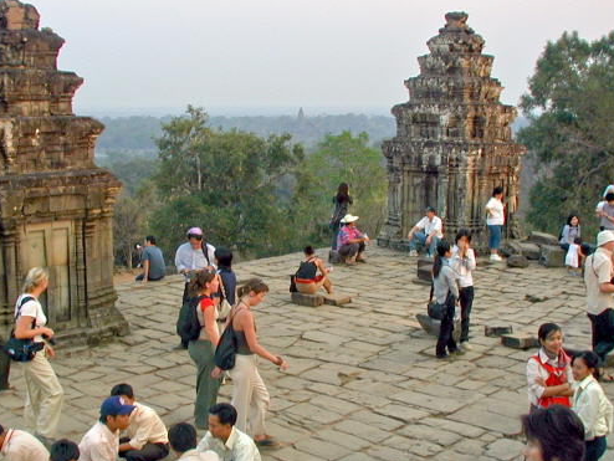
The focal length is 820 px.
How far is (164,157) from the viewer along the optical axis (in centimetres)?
3112

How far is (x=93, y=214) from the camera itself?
32.5 feet

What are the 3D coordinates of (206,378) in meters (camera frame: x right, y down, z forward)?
(-0.86, 1.27, 6.99)

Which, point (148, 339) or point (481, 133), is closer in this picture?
point (148, 339)

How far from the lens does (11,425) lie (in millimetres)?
7388

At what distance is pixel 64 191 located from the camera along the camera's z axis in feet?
31.4

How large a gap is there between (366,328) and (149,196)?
90.8 ft

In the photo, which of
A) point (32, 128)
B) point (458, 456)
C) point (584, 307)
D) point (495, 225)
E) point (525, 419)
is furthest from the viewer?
point (495, 225)

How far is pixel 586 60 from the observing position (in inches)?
1036

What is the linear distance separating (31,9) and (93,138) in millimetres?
1675

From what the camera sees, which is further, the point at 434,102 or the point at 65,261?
the point at 434,102

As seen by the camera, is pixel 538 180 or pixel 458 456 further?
pixel 538 180

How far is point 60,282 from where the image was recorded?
9.77 meters

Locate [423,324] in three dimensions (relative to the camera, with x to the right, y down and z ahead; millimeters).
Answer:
(1486, 1212, 10601)

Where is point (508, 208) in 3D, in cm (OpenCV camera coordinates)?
(391, -43, 1619)

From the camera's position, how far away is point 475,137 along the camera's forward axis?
51.9 feet

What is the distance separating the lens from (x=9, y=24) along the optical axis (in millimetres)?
9518

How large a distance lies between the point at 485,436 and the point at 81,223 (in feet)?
17.6

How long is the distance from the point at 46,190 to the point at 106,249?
116cm

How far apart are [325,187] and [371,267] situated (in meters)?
23.1

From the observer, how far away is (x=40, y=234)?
958 centimetres

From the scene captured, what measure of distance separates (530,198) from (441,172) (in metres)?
12.8

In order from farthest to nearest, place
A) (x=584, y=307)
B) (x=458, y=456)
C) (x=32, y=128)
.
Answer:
(x=584, y=307) → (x=32, y=128) → (x=458, y=456)
